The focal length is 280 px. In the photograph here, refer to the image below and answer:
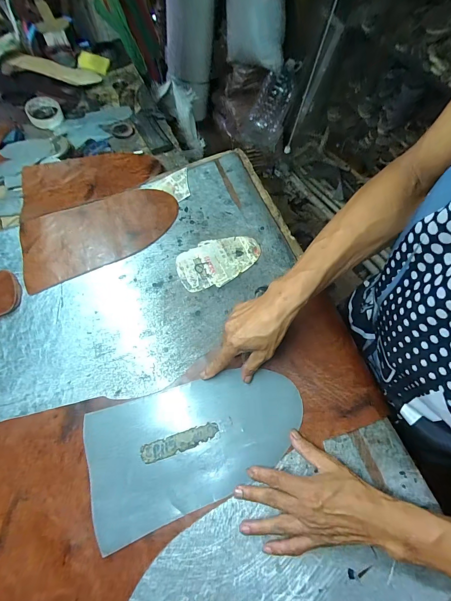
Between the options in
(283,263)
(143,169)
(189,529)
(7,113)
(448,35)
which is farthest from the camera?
(448,35)

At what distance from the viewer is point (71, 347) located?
0.465 metres

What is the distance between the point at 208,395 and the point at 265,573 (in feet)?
0.704

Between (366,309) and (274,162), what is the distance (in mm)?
1456

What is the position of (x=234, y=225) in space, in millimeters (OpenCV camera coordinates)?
(18, -144, 546)

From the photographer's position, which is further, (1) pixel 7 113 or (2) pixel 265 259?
(1) pixel 7 113

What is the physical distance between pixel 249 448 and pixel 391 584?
20.6cm

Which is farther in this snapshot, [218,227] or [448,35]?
[448,35]

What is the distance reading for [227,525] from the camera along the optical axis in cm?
36.0

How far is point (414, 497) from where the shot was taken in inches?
14.17

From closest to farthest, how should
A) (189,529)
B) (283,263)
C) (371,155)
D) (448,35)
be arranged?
(189,529) < (283,263) < (448,35) < (371,155)

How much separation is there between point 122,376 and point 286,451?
264 millimetres

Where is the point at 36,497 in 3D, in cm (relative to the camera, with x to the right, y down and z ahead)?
(-24.9, 26.0, 37.6)

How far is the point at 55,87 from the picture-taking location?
0.809 metres

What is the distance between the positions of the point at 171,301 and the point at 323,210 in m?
1.447

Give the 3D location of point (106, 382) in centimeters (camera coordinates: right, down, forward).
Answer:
(-18.3, 12.6, 43.7)

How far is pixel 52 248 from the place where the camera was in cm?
54.3

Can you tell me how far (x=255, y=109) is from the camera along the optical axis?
1.551m

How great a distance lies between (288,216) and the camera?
1740 mm

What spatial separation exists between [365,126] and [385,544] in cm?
179.7

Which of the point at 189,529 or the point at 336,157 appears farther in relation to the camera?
the point at 336,157

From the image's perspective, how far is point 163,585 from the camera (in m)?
0.337

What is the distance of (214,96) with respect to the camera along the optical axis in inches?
72.50
